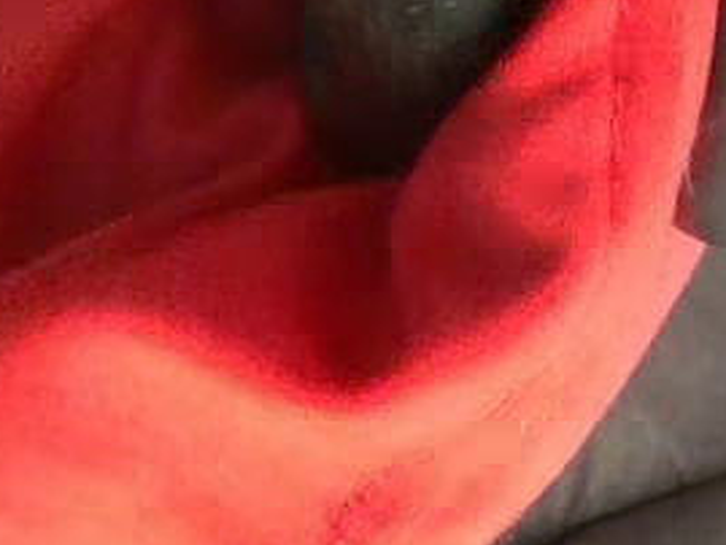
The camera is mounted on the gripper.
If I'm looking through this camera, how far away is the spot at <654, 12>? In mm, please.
58 mm
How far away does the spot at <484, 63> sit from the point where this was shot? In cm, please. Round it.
6 cm
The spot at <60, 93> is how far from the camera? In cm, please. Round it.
9 cm
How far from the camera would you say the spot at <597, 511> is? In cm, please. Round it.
59 cm
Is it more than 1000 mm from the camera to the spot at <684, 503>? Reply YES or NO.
NO
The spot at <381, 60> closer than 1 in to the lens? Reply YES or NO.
NO
